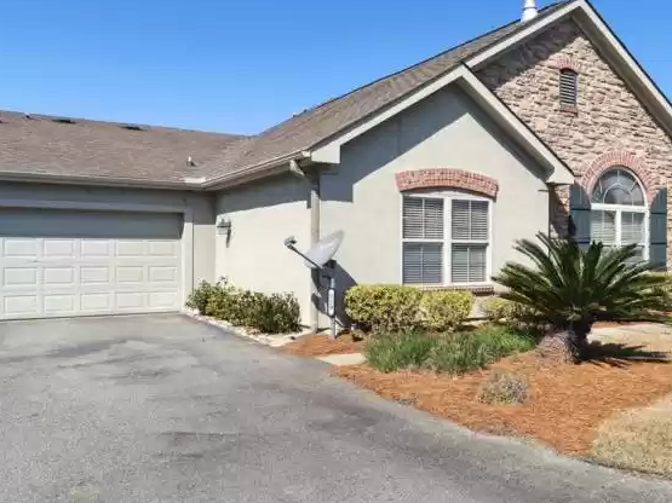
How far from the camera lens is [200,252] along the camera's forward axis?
16991 mm

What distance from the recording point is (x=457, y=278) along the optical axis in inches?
514

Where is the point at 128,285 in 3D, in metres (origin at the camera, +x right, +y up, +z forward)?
(-5.05, -0.85, 16.47)

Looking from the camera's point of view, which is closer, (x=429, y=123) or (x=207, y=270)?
(x=429, y=123)

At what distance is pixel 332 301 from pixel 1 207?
27.4 feet

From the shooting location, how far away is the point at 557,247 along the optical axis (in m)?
9.34

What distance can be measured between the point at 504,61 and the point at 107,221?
33.5 ft

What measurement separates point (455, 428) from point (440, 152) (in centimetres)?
749

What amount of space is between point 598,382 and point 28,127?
53.1 feet

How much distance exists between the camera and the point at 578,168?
1628 centimetres

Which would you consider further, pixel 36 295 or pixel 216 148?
pixel 216 148

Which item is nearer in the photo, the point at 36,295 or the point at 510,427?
the point at 510,427

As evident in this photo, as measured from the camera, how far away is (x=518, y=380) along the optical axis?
294 inches

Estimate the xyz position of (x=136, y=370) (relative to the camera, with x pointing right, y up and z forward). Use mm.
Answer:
(-2822, -1692, 9521)

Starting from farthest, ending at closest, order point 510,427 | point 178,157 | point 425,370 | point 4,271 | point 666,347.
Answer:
point 178,157
point 4,271
point 666,347
point 425,370
point 510,427

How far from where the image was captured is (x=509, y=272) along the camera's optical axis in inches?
374

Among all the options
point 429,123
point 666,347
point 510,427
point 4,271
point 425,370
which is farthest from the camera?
point 4,271

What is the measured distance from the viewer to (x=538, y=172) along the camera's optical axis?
1408cm

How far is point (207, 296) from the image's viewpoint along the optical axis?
16038mm

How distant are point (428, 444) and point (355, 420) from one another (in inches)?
40.5

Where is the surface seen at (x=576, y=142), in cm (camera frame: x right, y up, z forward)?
(607, 276, 1643)

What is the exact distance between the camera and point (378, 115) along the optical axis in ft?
38.8

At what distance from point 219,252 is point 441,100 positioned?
23.0 feet
